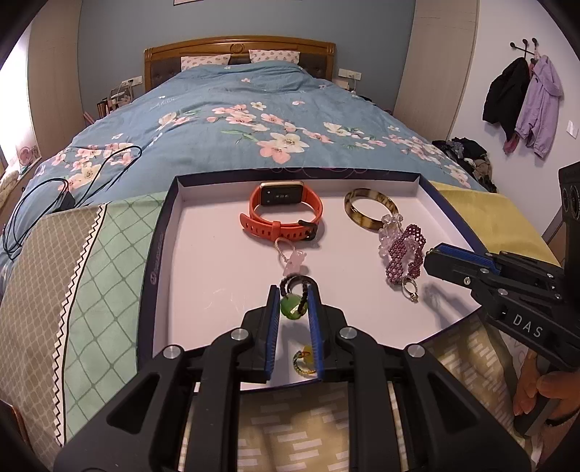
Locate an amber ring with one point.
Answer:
[302,359]

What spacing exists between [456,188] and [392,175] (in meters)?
0.16

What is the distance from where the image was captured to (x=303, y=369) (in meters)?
0.12

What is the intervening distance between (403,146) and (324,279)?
72.2 cm

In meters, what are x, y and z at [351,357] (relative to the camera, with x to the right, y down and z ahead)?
(0.021, 0.044, 0.069)

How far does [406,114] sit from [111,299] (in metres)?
2.64

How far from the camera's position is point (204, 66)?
130.6 cm

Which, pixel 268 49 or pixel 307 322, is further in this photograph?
pixel 268 49

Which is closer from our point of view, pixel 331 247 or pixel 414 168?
pixel 331 247

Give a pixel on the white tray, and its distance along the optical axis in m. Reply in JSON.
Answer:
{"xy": [159, 232], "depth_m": 0.145}

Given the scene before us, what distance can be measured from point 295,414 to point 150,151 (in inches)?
20.59

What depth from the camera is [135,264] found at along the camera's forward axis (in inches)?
5.96

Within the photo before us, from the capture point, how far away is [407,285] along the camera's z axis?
16.7 cm

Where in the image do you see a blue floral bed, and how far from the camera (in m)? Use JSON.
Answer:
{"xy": [236, 108], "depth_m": 0.627}

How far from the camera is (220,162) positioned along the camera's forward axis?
385 millimetres

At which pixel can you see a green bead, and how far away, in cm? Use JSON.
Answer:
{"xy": [291, 308], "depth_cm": 12.7}

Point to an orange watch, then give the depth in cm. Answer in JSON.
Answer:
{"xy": [286, 210], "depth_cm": 21.3}

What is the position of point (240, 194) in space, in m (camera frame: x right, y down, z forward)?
(-0.052, -0.039, 0.216)

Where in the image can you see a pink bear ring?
(295, 260)

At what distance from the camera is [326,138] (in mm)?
593

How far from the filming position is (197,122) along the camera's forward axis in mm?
481

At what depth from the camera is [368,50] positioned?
63.18 inches

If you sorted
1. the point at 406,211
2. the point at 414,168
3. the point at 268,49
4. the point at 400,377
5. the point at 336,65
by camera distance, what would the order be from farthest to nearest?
the point at 336,65
the point at 268,49
the point at 414,168
the point at 406,211
the point at 400,377
